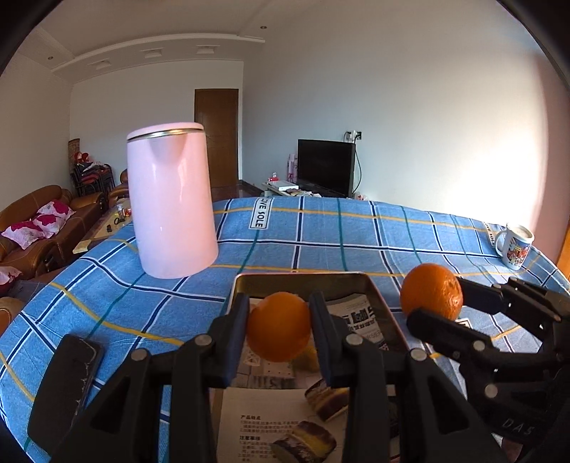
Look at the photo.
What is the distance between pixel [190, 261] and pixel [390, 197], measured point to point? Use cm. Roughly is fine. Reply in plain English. Measured in 3D, the distance from pixel [190, 261] to pixel [390, 197] is 155 centimeters.
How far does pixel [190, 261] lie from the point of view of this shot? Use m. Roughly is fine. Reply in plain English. The distance between the lens and pixel [190, 261] is 0.30 meters.
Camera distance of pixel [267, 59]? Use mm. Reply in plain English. The distance between the lens and pixel [267, 59] is 2456 millimeters.
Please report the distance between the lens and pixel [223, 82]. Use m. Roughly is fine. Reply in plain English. The distance between the lens and pixel [223, 82] is 3.30 meters.
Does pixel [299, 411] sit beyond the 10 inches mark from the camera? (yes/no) no
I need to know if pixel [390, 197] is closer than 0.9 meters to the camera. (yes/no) no
